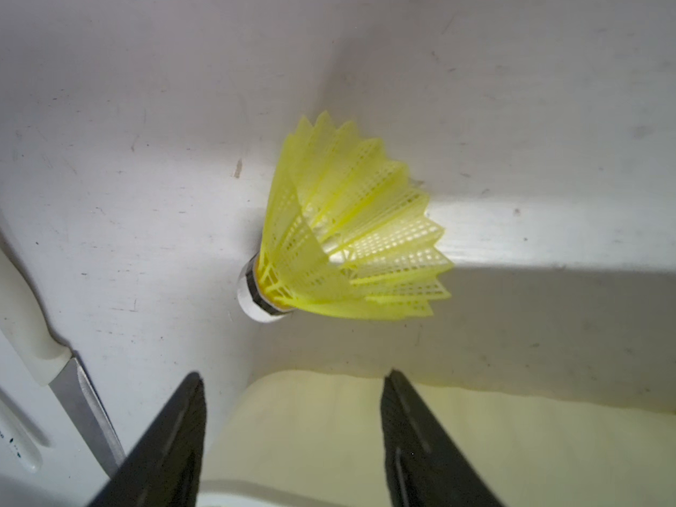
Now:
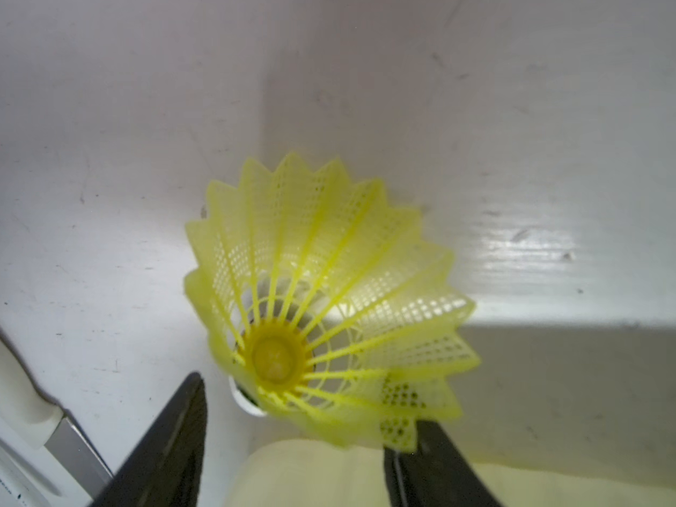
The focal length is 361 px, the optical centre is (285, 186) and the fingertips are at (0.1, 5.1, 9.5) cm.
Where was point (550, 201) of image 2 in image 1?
[506, 168]
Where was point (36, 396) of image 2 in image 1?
[49, 336]
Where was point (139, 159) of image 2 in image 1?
[191, 116]
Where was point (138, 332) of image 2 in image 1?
[161, 272]
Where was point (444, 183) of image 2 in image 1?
[433, 150]
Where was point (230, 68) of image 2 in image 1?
[279, 50]
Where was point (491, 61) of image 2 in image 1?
[471, 62]
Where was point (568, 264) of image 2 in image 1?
[518, 217]
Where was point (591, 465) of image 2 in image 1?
[529, 387]
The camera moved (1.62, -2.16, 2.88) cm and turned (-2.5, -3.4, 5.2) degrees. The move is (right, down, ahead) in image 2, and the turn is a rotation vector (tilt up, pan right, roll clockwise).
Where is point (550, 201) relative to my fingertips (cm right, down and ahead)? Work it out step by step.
In image 1: (506, 168)
Lens distortion: small
With the camera's turn undone = (506, 168) rotated by (2.5, 3.4, -5.2) degrees = (534, 129)
Disparity in y = 129 − 201 = -72 px
Pixels from centre = 129 − 186 = -57 px
Depth = (focal length × move down − pixels from centre × move ahead) ÷ disparity = (361 × (-2.16) − (-57) × 2.88) ÷ (-72) = (-779.76 − (-164.16)) ÷ (-72) = -615.6 ÷ (-72) = 8.6 cm
Right of the camera = (x − centre x) × depth ÷ focal length = (550 − 285) × 8.6 ÷ 361 = 6.3 cm
Down from the camera = (y − centre y) × depth ÷ focal length = (201 − 186) × 8.6 ÷ 361 = 0.4 cm
From the fingertips = (right, down, depth) − fingertips = (6.3, 0.4, 8.6) − (0.1, 5.1, 9.5) = (6.2, -4.7, -0.9) cm
Would the fingertips close on that exact spot? no
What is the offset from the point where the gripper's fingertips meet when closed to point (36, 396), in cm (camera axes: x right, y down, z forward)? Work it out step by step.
In image 1: (49, 336)
Lens distortion: small
With the camera's turn undone = (49, 336) rotated by (2.5, 3.4, -5.2) degrees = (95, 332)
Disparity in y = 332 − 396 = -64 px
Pixels from centre = 332 − 186 = 146 px
Depth = (focal length × move down − pixels from centre × move ahead) ÷ disparity = (361 × (-2.16) − 146 × 2.88) ÷ (-64) = (-779.76 − 420.48) ÷ (-64) = -1200.24 ÷ (-64) = 18.8 cm
Right of the camera ≈ -13.0 cm
Down from the camera ≈ 10.2 cm
From the fingertips = (right, down, depth) − fingertips = (-13.0, 10.2, 18.8) − (0.1, 5.1, 9.5) = (-13.1, 5.1, 9.3) cm
Would the fingertips close on that exact spot? no
